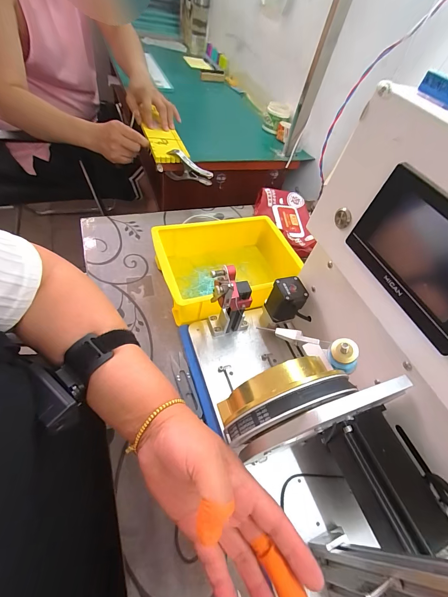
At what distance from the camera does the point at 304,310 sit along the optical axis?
42.0 cm

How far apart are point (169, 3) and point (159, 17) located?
0.13 metres

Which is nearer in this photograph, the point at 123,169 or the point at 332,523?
the point at 332,523

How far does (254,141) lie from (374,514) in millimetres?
1356

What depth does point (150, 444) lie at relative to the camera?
236mm

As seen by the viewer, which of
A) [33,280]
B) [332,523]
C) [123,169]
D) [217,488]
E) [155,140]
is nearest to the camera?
[217,488]

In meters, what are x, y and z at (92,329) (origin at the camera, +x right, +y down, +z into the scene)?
(-0.135, 0.032, 0.283)

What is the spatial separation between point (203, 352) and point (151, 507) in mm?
193

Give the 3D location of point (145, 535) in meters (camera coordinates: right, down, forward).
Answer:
(-0.084, 0.253, 0.295)

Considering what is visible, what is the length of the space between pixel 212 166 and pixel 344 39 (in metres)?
0.35

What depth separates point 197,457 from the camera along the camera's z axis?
0.662 feet

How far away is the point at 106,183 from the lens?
1.02 metres

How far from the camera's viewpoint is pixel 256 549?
219mm

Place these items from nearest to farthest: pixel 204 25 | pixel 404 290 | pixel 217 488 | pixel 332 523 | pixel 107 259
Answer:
pixel 217 488, pixel 404 290, pixel 332 523, pixel 107 259, pixel 204 25

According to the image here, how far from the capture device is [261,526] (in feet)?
0.71

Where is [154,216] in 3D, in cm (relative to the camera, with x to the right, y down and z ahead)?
(-15.8, -18.6, 62.5)

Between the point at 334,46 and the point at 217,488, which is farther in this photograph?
the point at 334,46

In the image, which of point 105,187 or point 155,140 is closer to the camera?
point 155,140

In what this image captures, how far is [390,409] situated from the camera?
1.027 ft

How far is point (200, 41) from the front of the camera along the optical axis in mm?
1341

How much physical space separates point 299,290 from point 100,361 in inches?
10.79

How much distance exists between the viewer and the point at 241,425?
0.22 m

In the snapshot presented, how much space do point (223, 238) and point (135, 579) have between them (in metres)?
0.50
